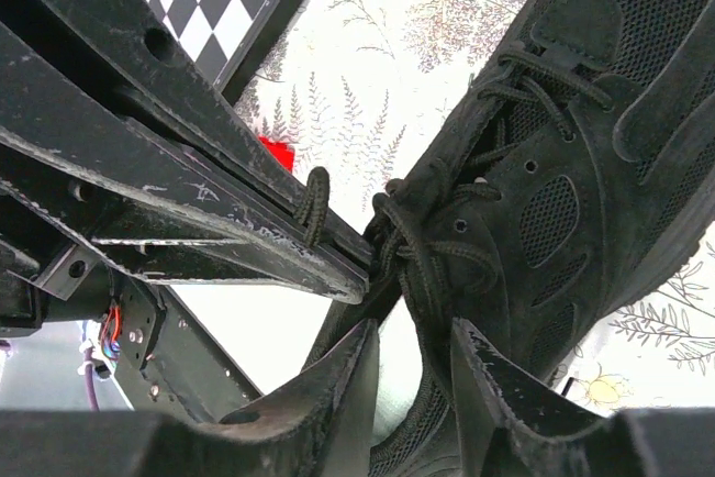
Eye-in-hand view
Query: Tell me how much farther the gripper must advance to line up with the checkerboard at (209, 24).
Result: 302 mm
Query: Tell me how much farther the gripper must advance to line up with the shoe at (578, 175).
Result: 41 mm
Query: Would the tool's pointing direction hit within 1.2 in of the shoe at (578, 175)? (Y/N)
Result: N
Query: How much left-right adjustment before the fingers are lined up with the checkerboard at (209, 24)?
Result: 162 mm to the left
